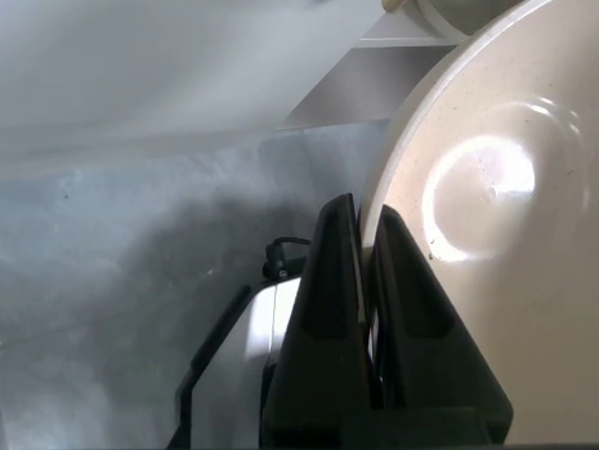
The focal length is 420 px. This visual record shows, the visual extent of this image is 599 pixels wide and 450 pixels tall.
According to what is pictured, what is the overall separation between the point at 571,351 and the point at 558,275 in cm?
2.9

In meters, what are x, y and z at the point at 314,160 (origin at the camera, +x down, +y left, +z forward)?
(-0.121, -0.030, 0.795)

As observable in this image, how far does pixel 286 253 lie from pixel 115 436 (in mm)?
434

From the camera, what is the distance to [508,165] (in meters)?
0.151

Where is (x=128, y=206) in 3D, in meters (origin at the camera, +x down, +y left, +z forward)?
(-0.029, 0.274, 0.694)

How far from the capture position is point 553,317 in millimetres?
152

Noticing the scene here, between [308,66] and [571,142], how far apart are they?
0.275 m

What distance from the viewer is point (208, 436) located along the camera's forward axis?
1.656 feet

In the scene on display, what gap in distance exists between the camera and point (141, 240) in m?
0.702

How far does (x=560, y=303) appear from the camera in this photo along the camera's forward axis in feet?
0.504

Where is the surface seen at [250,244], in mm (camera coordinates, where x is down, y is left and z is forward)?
(35, 87, 758)

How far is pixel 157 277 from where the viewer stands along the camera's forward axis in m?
0.709

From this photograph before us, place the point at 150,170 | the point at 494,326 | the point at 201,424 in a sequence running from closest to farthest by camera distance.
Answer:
1. the point at 494,326
2. the point at 201,424
3. the point at 150,170

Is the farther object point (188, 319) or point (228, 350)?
point (188, 319)

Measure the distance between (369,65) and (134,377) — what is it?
664 millimetres

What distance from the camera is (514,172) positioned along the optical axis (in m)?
0.153

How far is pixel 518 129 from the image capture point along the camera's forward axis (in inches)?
5.75

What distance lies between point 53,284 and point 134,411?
0.804ft

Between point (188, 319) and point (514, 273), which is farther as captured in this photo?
point (188, 319)

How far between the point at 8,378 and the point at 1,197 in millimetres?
269

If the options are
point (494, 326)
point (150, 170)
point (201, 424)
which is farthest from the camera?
point (150, 170)

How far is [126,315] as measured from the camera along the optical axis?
0.697 meters
